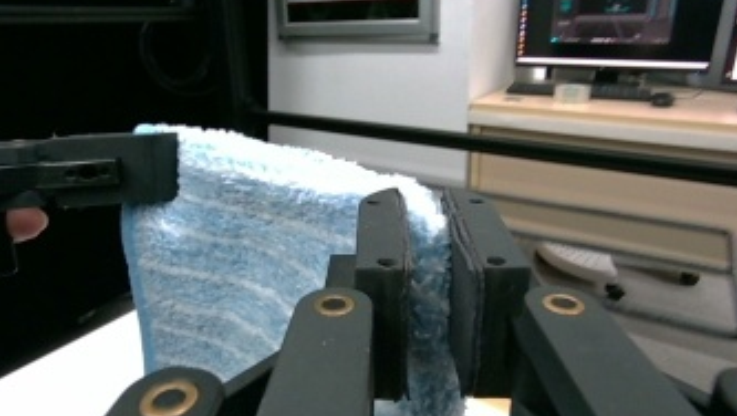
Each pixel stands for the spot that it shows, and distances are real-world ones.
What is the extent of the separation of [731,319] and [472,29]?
1318 mm

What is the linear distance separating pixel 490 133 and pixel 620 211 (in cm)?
43.2

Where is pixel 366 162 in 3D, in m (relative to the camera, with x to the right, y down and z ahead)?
(-0.007, -0.164, 1.733)

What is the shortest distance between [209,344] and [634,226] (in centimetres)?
141.7

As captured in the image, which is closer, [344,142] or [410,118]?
[410,118]

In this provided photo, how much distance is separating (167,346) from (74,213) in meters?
1.54

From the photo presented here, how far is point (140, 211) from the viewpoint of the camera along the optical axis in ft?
0.57

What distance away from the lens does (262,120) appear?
1581 mm

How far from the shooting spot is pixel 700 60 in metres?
1.43

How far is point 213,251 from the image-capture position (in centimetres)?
17.1

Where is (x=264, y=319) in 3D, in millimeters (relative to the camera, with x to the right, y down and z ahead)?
(-36, 39, 169)

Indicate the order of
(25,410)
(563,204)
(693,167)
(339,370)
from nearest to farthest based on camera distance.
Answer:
1. (339,370)
2. (25,410)
3. (693,167)
4. (563,204)

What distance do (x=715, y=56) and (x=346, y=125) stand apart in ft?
3.71

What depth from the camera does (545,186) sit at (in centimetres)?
145.1

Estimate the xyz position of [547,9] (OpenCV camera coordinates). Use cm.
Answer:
(62.2, -68.8, 163.2)

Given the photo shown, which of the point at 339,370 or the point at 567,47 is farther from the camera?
the point at 567,47

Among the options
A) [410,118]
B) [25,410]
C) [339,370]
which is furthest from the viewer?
[410,118]

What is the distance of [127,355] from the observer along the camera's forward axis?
58.4 cm

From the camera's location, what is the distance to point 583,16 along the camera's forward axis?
62.07 inches

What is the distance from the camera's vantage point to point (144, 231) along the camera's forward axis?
17.6 centimetres

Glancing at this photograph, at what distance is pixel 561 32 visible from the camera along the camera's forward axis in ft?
5.35

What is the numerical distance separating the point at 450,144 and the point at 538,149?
220 millimetres

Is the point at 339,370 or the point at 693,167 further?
the point at 693,167
